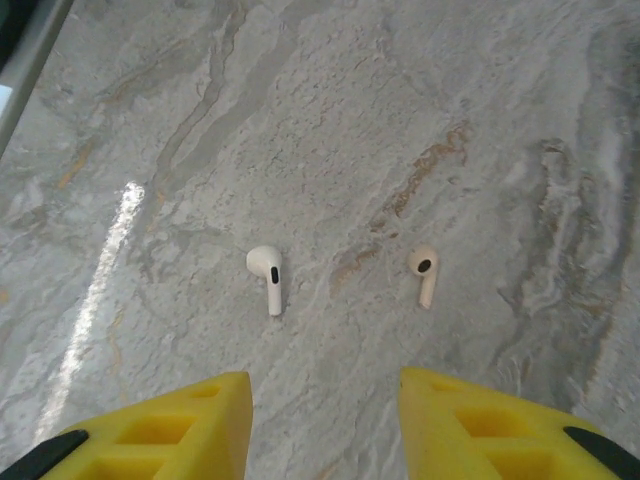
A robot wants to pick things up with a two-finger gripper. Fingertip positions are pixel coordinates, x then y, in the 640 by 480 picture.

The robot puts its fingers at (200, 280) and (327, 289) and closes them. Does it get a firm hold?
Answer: Yes

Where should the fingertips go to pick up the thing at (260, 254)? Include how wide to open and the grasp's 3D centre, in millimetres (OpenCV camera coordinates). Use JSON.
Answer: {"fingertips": [[215, 269], [315, 282]], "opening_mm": 47, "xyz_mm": [-27, 17, 186]}

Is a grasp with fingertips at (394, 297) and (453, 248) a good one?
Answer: Yes

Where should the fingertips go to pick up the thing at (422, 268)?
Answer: [[379, 286], [460, 247]]

